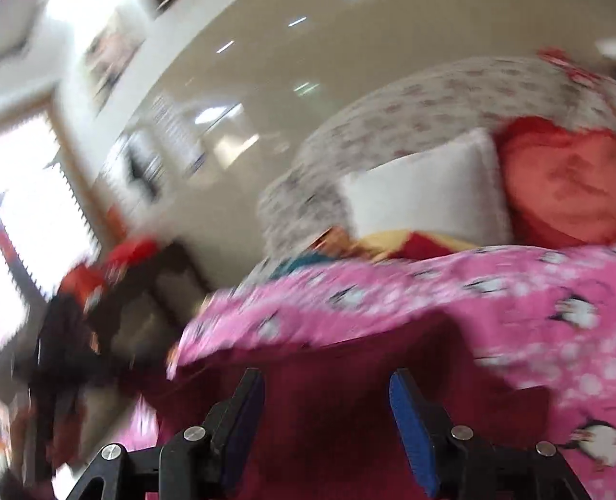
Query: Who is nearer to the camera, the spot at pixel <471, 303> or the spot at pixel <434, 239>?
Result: the spot at pixel <471, 303>
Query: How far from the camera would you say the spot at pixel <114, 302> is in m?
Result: 1.41 meters
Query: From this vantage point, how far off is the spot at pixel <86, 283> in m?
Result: 1.52 meters
